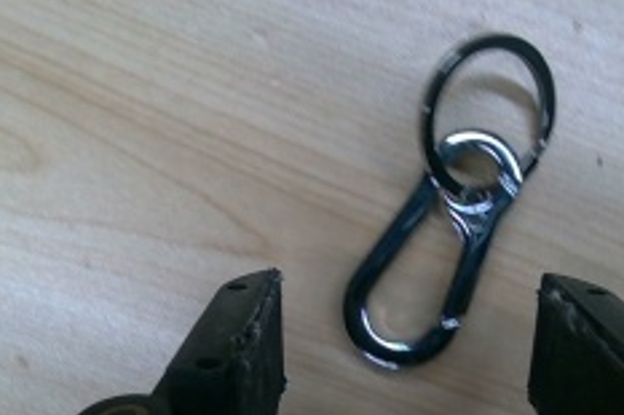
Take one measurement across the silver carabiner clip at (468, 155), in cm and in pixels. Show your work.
Actual size: about 6.9 cm
Edge pixels: (371, 357), (524, 41)
Size in the image = sqrt((524 - 371)^2 + (357 - 41)^2) = 351 px
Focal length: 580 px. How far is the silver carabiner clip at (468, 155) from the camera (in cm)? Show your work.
Depth = focal length * actual size / size in the image = 580 * 6.9 / 351 = 11.4 cm
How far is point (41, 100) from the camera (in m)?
0.114
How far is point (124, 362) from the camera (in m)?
0.120
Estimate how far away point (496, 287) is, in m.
0.119
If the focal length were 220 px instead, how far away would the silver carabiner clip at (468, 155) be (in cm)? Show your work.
Depth = focal length * actual size / size in the image = 220 * 6.9 / 351 = 4.3 cm
